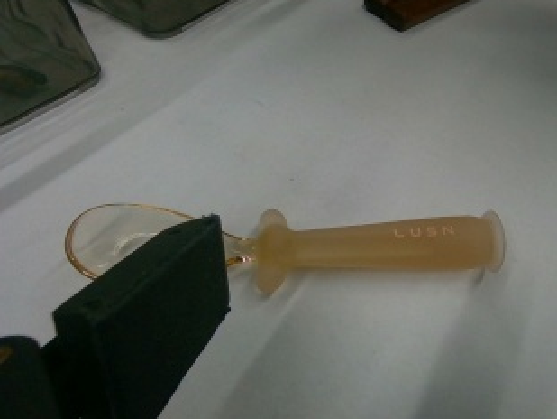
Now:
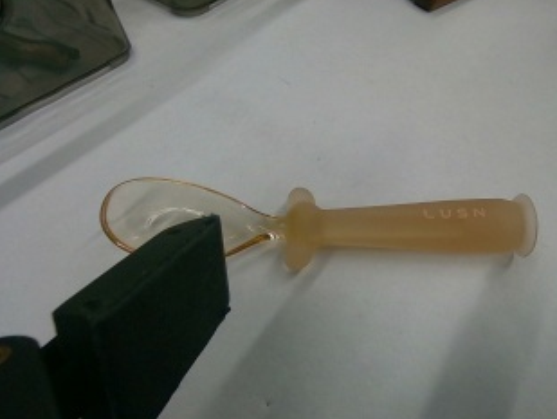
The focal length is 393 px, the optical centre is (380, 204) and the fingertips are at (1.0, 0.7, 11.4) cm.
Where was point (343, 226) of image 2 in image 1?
[315, 247]
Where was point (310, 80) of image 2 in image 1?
[284, 101]
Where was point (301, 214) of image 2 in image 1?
[273, 235]
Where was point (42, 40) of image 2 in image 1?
[8, 65]
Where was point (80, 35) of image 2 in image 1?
[48, 58]
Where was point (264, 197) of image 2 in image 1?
[235, 220]
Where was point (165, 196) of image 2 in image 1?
[135, 221]
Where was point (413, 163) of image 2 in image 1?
[385, 182]
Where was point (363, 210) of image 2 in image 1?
[334, 231]
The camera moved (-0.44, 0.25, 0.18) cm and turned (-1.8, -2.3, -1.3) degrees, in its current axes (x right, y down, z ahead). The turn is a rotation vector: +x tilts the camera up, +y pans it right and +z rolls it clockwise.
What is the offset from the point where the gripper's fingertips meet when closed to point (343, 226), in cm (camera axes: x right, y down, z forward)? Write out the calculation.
In image 1: (315, 247)
Lens distortion: small
With the camera's turn undone = (315, 247) rotated by (1.8, 2.3, 1.3) degrees = (330, 233)
Disparity in x = 330 - 343 = -13 px
Pixels from centre = 330 - 380 = -50 px
Depth = (focal length × move right - pixels from centre × move ahead) / disparity = (393 × (-0.44) - (-50) × 0.18) / (-13) = (-172.92 - (-9)) / (-13) = -163.92 / (-13) = 12.6 cm
Right of the camera = (x - centre x) × depth / focal length = (343 - 380) × 12.6 / 393 = -1.2 cm
Down from the camera = (y - centre y) × depth / focal length = (226 - 204) × 12.6 / 393 = 0.7 cm
From the fingertips = (right, down, depth) - fingertips = (-1.2, 0.7, 12.6) - (1.0, 0.7, 11.4) = (-2.2, 0.0, 1.2) cm
Between the fingers? maybe
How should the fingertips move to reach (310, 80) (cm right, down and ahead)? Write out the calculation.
In image 1: (284, 101)
Lens distortion: small
With the camera's turn undone = (284, 101) rotated by (1.8, 2.3, 1.3) degrees = (302, 87)
Disparity in x = 302 - 310 = -8 px, too small to triangulate
Estimated depth ≈ 17.6 cm
Right of the camera = (x - centre x) × depth / focal length = (310 - 380) × 17.6 / 393 = -3.1 cm
Down from the camera = (y - centre y) × depth / focal length = (80 - 204) × 17.6 / 393 = -5.6 cm
From the fingertips = (right, down, depth) - fingertips = (-3.1, -5.6, 17.6) - (1.0, 0.7, 11.4) = (-4.1, -6.3, 6.2) cm
Between the fingers? no
